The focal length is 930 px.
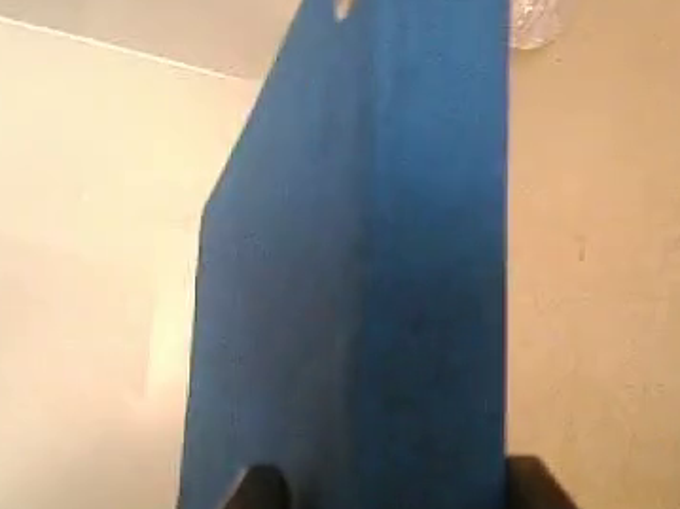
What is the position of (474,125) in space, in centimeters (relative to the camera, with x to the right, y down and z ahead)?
(1.6, -1.5, 10.8)

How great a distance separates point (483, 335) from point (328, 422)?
2.0 cm

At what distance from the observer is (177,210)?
0.948 meters

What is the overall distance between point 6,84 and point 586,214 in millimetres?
694

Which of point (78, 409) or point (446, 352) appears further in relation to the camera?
point (78, 409)

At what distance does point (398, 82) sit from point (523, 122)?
0.350m

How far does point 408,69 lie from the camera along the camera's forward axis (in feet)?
0.347

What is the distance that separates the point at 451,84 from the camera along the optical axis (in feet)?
0.353

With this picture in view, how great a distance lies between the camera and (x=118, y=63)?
3.089ft

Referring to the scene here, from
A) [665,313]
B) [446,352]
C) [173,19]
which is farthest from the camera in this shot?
[173,19]

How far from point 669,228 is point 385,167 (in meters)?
0.225

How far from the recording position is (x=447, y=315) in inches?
3.97

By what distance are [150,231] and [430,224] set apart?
858 millimetres

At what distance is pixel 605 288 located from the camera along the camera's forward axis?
335mm

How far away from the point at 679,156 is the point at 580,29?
0.116 meters

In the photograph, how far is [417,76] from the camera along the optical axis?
0.106 m

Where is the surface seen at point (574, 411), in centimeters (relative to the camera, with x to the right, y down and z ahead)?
(8.6, 5.8, 33.8)

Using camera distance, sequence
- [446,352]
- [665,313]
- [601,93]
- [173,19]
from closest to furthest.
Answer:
1. [446,352]
2. [665,313]
3. [601,93]
4. [173,19]

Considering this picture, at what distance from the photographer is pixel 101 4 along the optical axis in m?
0.858

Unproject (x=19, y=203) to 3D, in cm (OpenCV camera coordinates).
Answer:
(-29.8, -4.7, 89.9)

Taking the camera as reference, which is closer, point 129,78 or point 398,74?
point 398,74

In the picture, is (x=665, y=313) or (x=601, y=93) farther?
(x=601, y=93)

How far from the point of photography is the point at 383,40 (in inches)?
4.16
